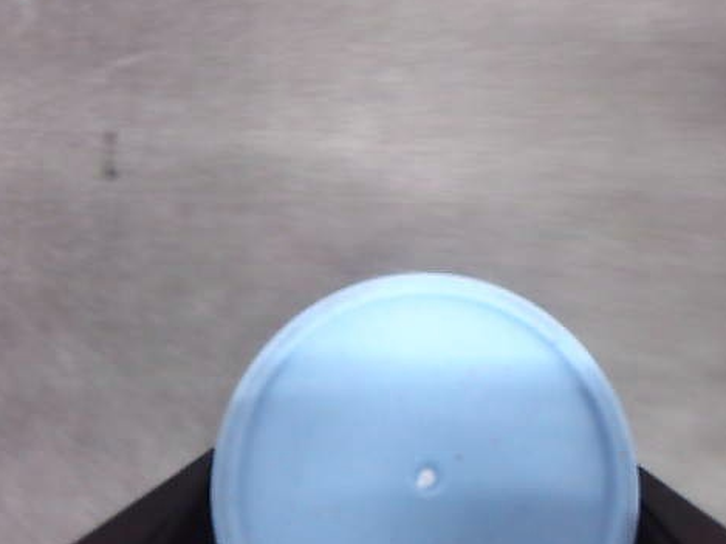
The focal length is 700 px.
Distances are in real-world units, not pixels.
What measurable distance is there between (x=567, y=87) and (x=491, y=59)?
28 mm

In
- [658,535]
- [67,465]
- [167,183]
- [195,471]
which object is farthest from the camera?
[167,183]

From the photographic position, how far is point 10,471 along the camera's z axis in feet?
0.670

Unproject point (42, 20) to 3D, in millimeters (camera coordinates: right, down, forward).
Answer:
(-102, -80, 238)

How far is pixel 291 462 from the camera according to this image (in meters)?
0.092

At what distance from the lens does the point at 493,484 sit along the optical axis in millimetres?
91

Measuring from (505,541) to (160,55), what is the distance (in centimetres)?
19.9

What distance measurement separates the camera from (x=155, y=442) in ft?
0.680

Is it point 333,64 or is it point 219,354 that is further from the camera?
point 333,64

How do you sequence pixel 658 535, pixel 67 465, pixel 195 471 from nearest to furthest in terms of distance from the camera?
pixel 658 535 → pixel 195 471 → pixel 67 465

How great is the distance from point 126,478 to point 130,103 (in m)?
0.116

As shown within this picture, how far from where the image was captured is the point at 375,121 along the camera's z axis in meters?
0.234

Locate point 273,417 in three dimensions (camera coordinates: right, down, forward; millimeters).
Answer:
(-12, 19, 93)

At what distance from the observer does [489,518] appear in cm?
9.0

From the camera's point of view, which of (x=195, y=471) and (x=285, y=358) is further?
(x=195, y=471)

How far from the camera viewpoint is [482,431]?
0.305ft

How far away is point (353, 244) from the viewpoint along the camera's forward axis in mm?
224

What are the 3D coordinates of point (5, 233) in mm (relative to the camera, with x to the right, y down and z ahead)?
(-107, -11, 221)

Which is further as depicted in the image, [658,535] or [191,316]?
[191,316]

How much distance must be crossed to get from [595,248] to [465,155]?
5.2 centimetres

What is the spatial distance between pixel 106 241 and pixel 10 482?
7.4 cm

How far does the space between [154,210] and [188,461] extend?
0.077 metres

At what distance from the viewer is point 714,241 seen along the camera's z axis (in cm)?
22.8
